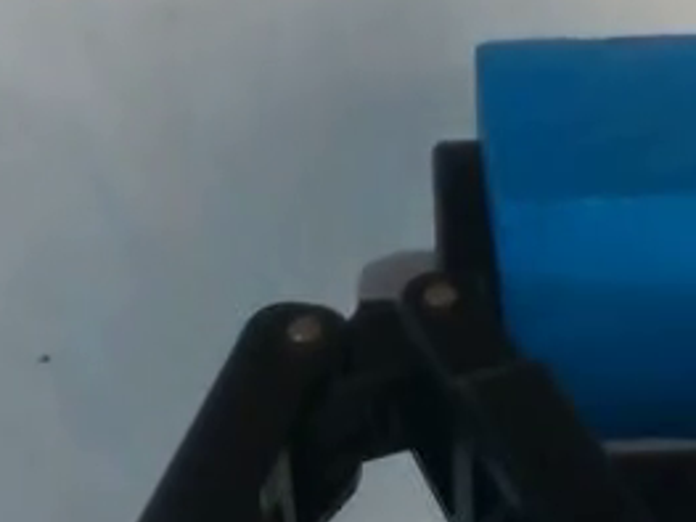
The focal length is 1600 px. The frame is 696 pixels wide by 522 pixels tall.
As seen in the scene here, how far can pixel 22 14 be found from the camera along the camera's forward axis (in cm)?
36.1

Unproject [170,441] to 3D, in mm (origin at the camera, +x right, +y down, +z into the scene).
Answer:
(-46, 47, 419)

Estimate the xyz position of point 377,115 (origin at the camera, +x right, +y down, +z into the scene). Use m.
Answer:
(0.007, -0.033, 0.370)

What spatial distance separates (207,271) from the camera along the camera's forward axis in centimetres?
39.2

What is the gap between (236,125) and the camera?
1.221 feet

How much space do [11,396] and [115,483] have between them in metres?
0.036

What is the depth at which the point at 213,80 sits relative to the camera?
0.367 meters

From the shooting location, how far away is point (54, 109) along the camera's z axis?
0.372m

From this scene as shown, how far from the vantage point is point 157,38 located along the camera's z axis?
0.363m

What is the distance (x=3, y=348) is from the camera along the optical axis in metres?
0.406

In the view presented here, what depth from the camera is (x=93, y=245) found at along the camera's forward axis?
1.280 ft

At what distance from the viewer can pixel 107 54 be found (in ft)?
1.197

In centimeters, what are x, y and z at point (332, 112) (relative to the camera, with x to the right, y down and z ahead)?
(-0.3, -3.3, 37.0)
